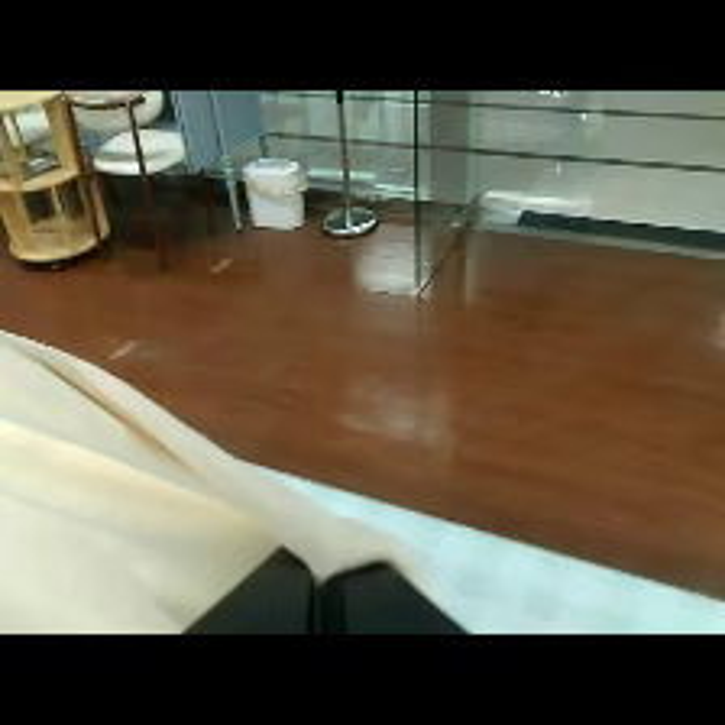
camera distance: pixel (292, 564) less than pixel (513, 577)? Reply YES or NO. YES
Can you tell how far pixel (568, 600) is from the camera? Tell me briefly. Around 0.807 metres.
If I'm looking through this camera, how far away is pixel (399, 529)? Tell me briefly. Maybe 0.903 metres.
What's the camera depth reading for pixel (574, 593)? Tell me briefly. Roughly 0.812 metres from the viewpoint.
what is distance of pixel (241, 597) to the camera
Tell me briefly. The camera is 0.146 metres from pixel (241, 597).
